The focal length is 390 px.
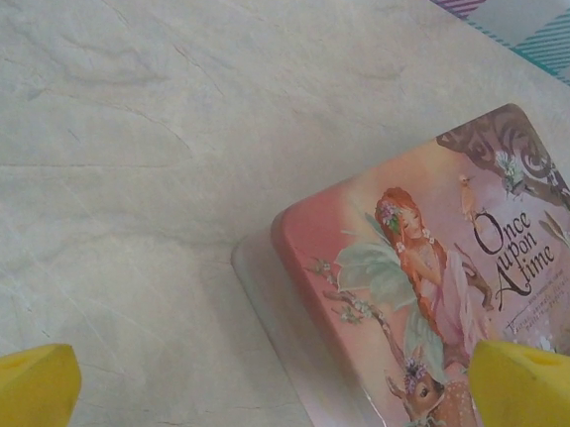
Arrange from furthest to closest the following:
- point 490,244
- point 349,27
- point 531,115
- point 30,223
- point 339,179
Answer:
point 531,115 > point 349,27 > point 339,179 > point 490,244 > point 30,223

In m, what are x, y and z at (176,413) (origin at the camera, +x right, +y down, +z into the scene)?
(-0.062, 0.115, 0.218)

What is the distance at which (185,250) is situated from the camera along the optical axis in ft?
0.809

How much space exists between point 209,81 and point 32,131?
125 mm

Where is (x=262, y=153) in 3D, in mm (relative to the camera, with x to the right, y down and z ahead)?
(-17, -45, 293)

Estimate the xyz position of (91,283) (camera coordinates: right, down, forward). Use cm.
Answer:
(-11.1, 4.0, 21.7)

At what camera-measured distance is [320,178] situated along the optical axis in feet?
1.018

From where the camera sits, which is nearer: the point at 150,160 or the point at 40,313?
the point at 40,313

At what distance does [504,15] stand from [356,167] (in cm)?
33.1

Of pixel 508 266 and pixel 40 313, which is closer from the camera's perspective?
pixel 40 313

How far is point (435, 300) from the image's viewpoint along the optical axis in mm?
215

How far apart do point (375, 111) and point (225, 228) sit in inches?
7.37

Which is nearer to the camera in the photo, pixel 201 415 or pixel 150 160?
pixel 201 415

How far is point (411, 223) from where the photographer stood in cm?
22.2

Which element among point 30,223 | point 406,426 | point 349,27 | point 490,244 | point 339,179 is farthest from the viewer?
point 349,27

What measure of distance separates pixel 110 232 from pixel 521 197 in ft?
0.900

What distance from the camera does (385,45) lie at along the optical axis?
393mm

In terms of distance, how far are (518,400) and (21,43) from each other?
0.302 meters

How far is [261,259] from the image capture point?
0.879 ft

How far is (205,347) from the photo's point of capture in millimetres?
235

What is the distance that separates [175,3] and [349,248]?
236 mm

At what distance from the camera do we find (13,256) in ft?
0.668

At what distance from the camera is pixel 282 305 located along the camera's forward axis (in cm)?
26.6
